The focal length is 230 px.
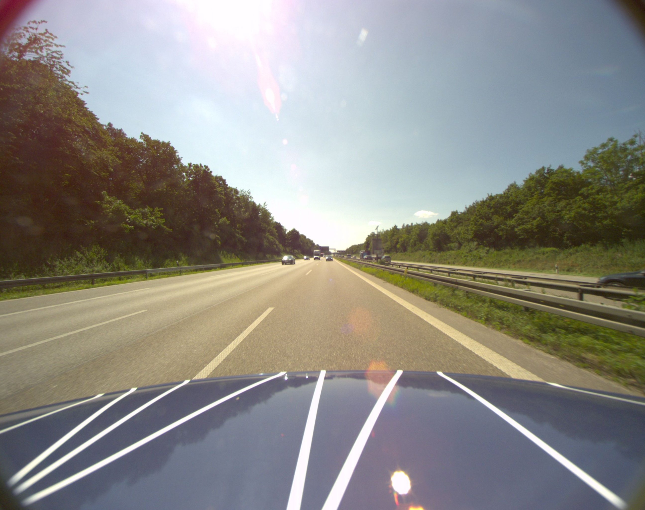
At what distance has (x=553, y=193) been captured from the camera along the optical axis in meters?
34.2

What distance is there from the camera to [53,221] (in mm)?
17622

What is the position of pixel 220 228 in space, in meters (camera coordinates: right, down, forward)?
(-20.53, -5.72, 44.89)

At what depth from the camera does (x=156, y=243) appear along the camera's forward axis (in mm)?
27191

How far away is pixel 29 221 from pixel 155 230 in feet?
29.5

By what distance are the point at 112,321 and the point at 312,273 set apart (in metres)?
15.5

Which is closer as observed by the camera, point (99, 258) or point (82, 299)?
point (82, 299)

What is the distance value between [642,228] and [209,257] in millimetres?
50493

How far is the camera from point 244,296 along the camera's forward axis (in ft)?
31.1

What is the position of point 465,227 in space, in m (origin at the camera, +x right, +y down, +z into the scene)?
(37.28, -7.94, 59.67)

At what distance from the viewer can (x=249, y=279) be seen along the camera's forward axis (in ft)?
53.3

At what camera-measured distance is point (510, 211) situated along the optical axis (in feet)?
126

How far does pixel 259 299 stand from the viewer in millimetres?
8719

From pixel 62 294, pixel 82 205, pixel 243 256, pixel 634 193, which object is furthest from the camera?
pixel 243 256

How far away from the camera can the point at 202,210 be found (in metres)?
41.3

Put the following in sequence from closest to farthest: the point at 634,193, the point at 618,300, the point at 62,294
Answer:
the point at 618,300 < the point at 62,294 < the point at 634,193

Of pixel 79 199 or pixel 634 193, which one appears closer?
pixel 79 199

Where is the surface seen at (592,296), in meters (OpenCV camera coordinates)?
(6.19, 0.89, 5.21)

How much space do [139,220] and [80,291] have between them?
43.6 ft

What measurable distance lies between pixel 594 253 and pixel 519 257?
8.41m

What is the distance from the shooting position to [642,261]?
19511 millimetres

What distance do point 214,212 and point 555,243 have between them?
176ft

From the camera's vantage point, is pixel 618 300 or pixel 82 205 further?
pixel 82 205
